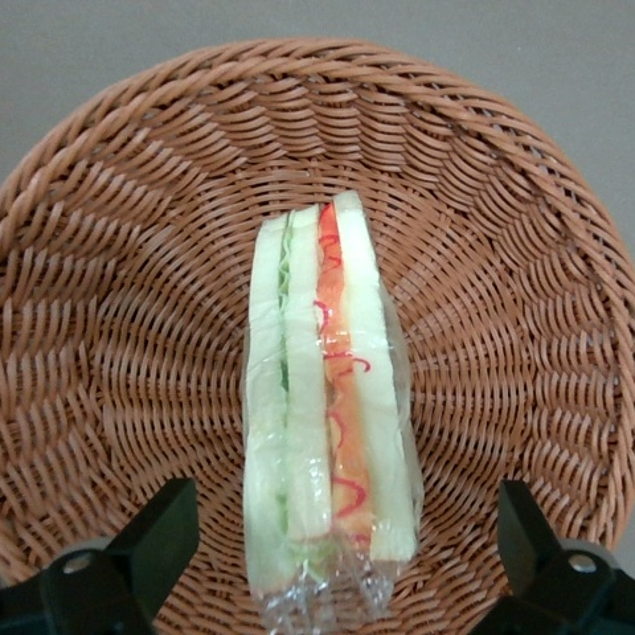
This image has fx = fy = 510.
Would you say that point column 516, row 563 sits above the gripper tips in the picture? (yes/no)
no
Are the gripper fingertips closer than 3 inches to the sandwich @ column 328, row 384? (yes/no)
yes
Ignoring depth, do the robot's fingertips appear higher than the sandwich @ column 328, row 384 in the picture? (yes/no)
no
